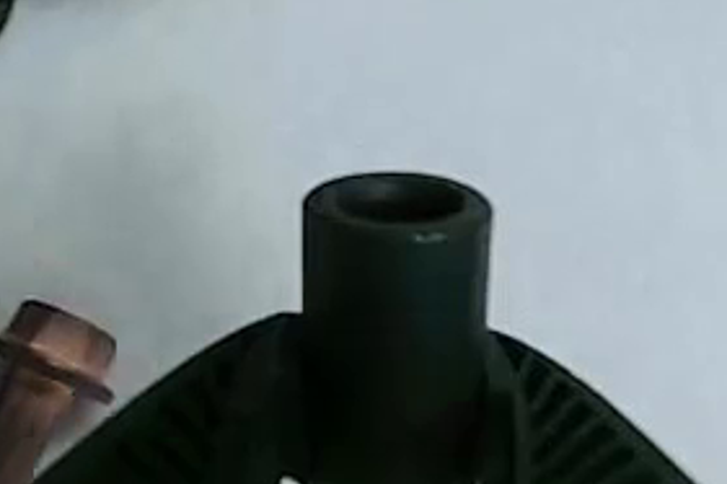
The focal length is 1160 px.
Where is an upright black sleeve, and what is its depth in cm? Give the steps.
Pixel: (399, 348)
Opposite edges: (304, 364), (490, 370)
Apparent span = sqrt((490 - 304)^2 + (370 - 364)^2) = 186 px
True span: about 2.1 cm
Depth = focal length * true span / apparent span = 1160 * 2.1 / 186 = 13.1 cm
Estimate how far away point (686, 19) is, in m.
0.218
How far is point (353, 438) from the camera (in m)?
0.129
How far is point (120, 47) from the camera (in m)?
0.201
